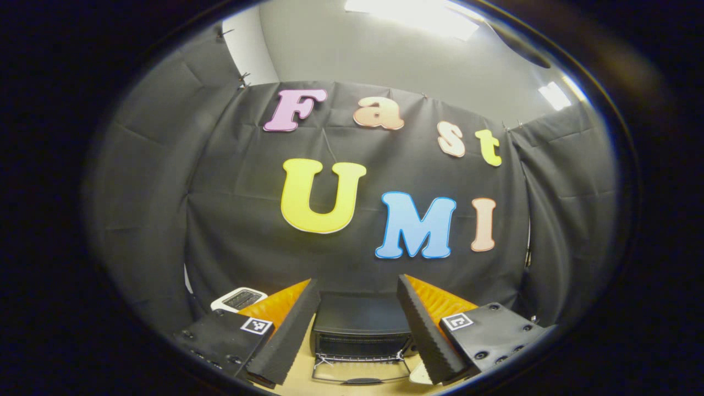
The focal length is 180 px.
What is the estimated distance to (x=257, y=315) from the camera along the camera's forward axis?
0.074m

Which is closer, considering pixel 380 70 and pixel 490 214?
pixel 490 214

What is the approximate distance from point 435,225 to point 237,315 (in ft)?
2.550

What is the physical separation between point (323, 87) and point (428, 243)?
108.5 centimetres

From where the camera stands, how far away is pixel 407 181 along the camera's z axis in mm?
741

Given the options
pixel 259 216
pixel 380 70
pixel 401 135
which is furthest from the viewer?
pixel 380 70

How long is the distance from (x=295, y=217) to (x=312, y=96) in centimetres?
74.2

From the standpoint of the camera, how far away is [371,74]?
1.615 meters

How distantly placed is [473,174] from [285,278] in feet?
3.536

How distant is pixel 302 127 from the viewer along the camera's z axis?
75.8 cm

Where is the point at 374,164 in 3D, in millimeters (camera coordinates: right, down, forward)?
(96, -183, 747)

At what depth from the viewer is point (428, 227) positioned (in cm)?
70.5

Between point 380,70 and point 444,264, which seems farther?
point 380,70

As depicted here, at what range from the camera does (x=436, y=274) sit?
0.674 meters

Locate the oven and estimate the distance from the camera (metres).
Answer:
(360, 324), 0.359 metres

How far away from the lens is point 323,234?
2.203ft

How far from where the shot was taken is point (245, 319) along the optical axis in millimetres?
62

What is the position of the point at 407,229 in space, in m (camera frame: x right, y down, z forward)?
(0.231, 0.132, 0.699)
